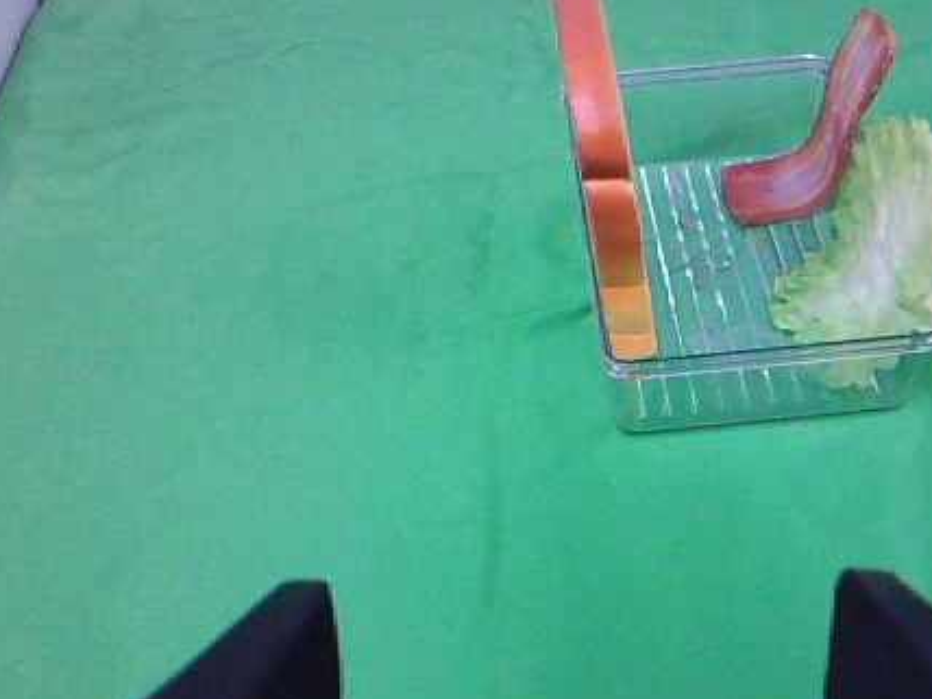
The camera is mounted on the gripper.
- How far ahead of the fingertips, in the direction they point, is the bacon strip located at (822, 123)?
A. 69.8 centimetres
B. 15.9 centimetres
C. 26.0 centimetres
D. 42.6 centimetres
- D. 42.6 centimetres
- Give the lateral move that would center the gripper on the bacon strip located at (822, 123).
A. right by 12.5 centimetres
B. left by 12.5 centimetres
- A. right by 12.5 centimetres
